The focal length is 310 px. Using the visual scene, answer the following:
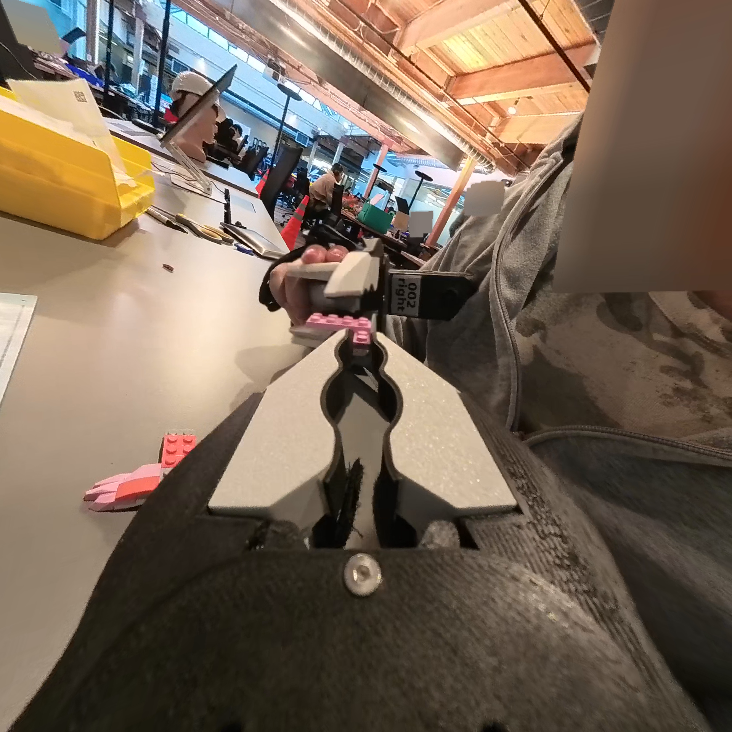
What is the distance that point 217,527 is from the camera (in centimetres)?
6.0

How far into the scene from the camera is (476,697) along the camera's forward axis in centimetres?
3.9

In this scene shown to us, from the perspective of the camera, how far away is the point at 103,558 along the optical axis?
130mm

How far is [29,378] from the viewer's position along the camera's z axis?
185 millimetres

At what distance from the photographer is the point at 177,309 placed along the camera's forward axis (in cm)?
32.6

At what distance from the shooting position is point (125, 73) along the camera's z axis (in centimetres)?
459.1

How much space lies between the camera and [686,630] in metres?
0.156

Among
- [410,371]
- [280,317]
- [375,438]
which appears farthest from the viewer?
[280,317]

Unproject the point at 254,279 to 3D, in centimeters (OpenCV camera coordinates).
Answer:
(-18.8, -14.5, 51.5)

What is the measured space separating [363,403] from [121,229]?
446mm

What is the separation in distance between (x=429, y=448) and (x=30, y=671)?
147 mm

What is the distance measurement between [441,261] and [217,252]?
406 millimetres

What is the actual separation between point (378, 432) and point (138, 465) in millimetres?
186

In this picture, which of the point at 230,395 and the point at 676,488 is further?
the point at 230,395

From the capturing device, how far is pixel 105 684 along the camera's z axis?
0.040m

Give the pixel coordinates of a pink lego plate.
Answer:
(342, 321)

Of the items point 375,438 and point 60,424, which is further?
point 375,438

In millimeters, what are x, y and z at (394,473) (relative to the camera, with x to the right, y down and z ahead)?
(6, 25, 71)
